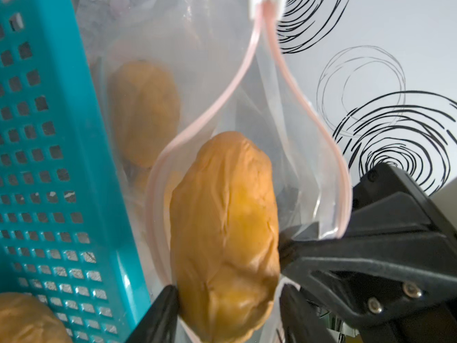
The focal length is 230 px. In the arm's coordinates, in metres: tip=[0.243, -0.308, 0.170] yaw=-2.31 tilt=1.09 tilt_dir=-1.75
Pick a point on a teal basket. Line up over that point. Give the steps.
Teal basket: pixel (29, 230)
Where the gripper would land: (228, 289)
Error right in the image ≈ -0.030 m
Error up in the image ≈ 0.013 m
Image right, in the arm's axes = (cos(yaw), sin(yaw)) = (cos(-2.31), sin(-2.31)) = (-0.674, -0.739)
Image up, in the arm's axes = (-sin(yaw), cos(yaw)) = (0.739, -0.674)
Move = error right · image right + error up · image up = -0.030 · (-0.674, -0.739) + 0.013 · (0.739, -0.674) = (0.030, 0.013) m
Goal = tip + move = (0.243, -0.308) + (0.030, 0.013) = (0.273, -0.295) m
Distance to move = √(0.030² + 0.013²) = 0.033 m
Lined up before moving (within 0.02 m)? 0.033 ≥ 0.02, so no
